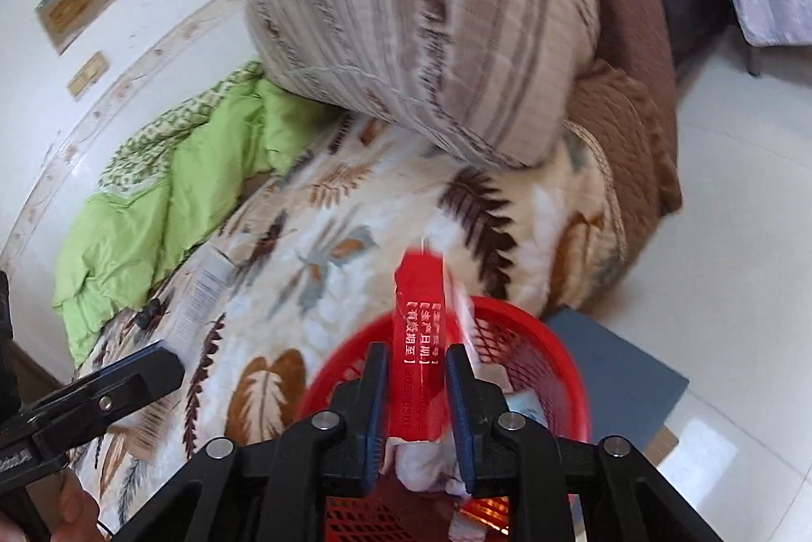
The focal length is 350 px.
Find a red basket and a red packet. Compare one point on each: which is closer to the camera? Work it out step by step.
Red basket: at (389, 540), depth ≈ 20.4 cm
Red packet: at (424, 293), depth ≈ 12.5 cm
Comparison: 12.5 < 20.4
Closer: red packet
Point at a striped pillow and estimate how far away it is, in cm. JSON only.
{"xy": [434, 4], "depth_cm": 21.3}
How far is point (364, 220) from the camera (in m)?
0.415
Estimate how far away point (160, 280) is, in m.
0.737
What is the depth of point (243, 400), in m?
0.305
